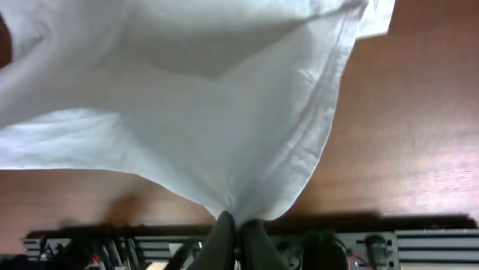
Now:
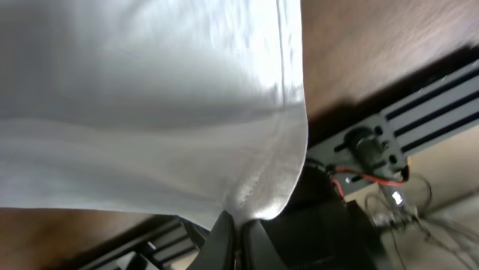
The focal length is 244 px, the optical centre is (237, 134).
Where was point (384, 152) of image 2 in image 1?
[387, 258]
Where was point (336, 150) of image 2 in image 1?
[357, 242]
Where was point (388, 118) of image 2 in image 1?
[397, 237]
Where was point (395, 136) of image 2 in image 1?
[398, 250]
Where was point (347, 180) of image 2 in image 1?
[356, 263]
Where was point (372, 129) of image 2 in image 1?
[386, 240]
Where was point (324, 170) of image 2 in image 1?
[344, 251]
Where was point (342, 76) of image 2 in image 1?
[379, 198]
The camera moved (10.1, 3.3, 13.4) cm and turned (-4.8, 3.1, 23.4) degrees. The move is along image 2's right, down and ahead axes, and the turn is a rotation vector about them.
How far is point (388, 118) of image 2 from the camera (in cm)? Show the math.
Same point in image 1: (397, 237)
Lens distortion: small
Corrected for the turn = (397, 237) rotated by (4.8, -3.1, -23.4) degrees = (398, 146)
Shift in y = 146 − 118 = 28 px
Pixels from centre = 146 − 134 = 12 px
Depth = (focal length × move down − pixels from centre × move ahead) / shift = (244 × 3.3 − 12 × 13.4) / 28 = (805.2 − 160.8) / 28 = 644.4 / 28 = 23.0 cm
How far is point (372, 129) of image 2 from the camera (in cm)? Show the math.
Same point in image 1: (386, 240)
Lens distortion: small
Corrected for the turn = (386, 240) rotated by (4.8, -3.1, -23.4) degrees = (390, 153)
Shift in y = 153 − 129 = 24 px
Pixels from centre = 153 − 134 = 19 px
Depth = (focal length × move down − pixels from centre × move ahead) / shift = (244 × 3.3 − 19 × 13.4) / 24 = (805.2 − 254.6) / 24 = 550.6 / 24 = 22.9 cm
